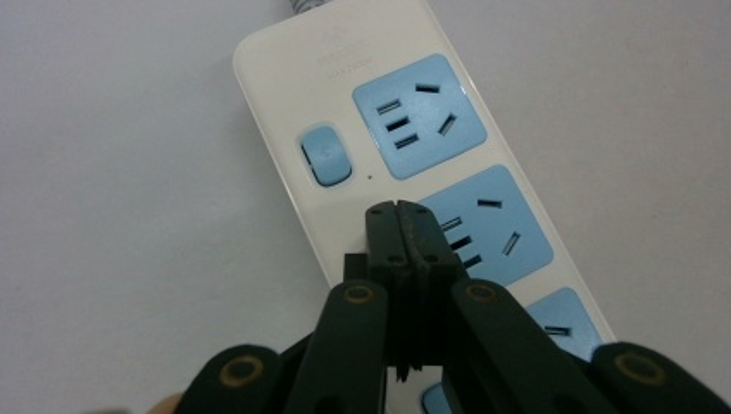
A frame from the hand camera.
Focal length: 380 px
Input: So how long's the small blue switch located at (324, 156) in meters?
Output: 0.02 metres
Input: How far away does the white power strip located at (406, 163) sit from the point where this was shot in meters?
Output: 0.12 metres
